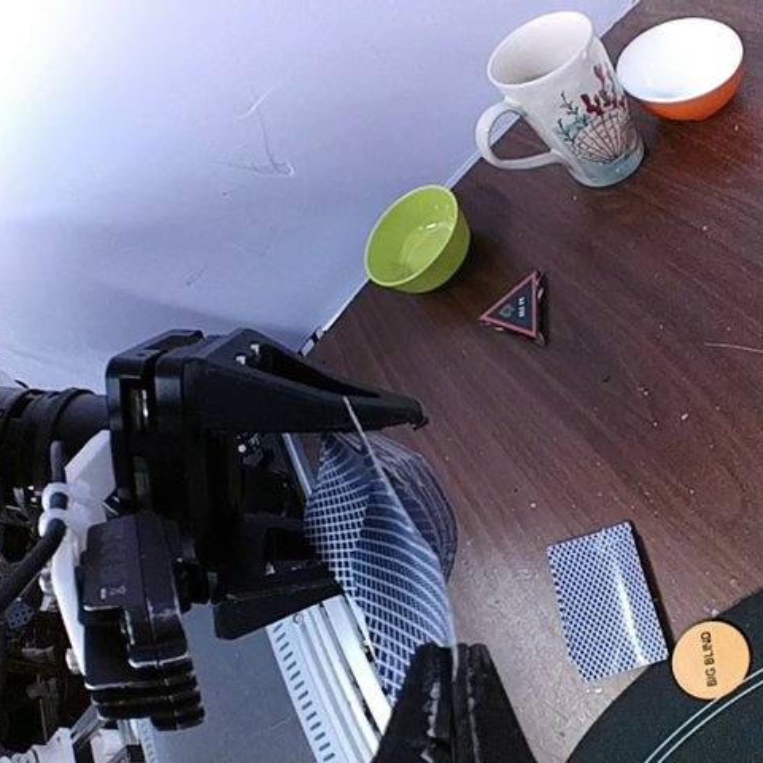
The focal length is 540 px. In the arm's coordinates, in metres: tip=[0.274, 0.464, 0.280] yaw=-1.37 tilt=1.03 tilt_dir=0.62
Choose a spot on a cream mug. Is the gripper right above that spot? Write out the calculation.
Cream mug: at (565, 99)
Spot straight below the gripper: (695, 629)
Gap right in the image ≈ 0.012 m (measured in the arm's xy plane; from this camera angle, the point appears left of the landing spot)
Gap up in the image ≈ 0.354 m
Image right, in the arm's axes = (cos(yaw), sin(yaw)) = (cos(-1.37), sin(-1.37)) = (0.199, -0.980)
Image up, in the arm's axes = (-sin(yaw), cos(yaw)) = (0.980, 0.199)
Move = gap right × image right + gap up × image up = 0.012 × (0.199, -0.980) + 0.354 × (0.980, 0.199) = (0.349, 0.059) m
New position = tip + move = (0.274, 0.464) + (0.349, 0.059) = (0.623, 0.523) m
Length of the move = √(0.349² + 0.059²) = 0.354 m
Lined up (within 0.02 m)? 0.354 ≥ 0.02, so no
